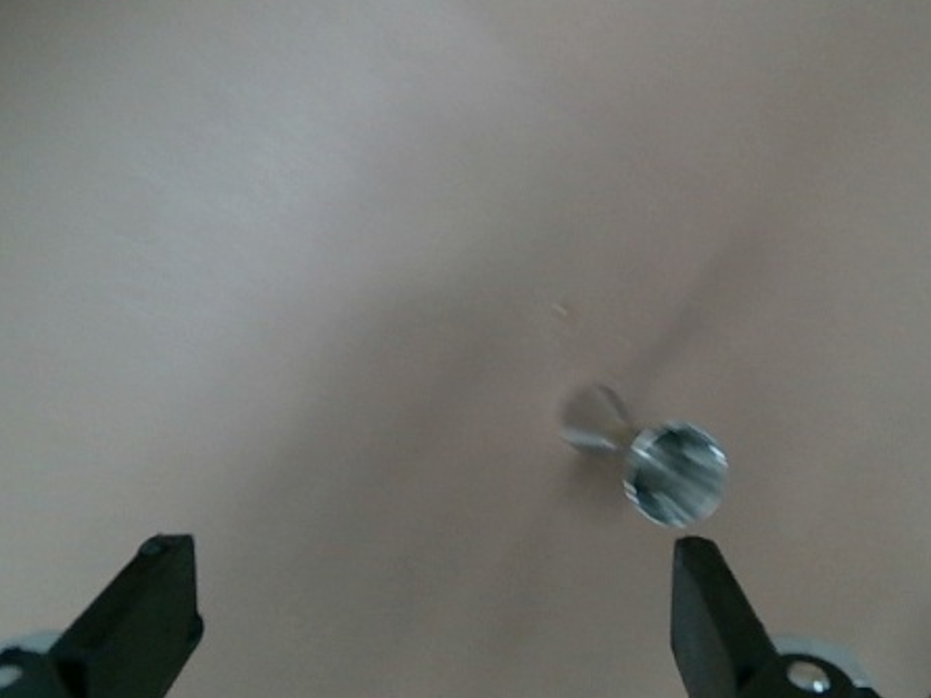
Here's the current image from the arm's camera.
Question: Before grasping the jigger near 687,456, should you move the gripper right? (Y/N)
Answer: Y

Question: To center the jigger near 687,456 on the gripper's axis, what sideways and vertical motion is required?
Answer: Go 11.4cm right and 7.1cm down.

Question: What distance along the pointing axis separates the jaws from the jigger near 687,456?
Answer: Close to 25.3cm.

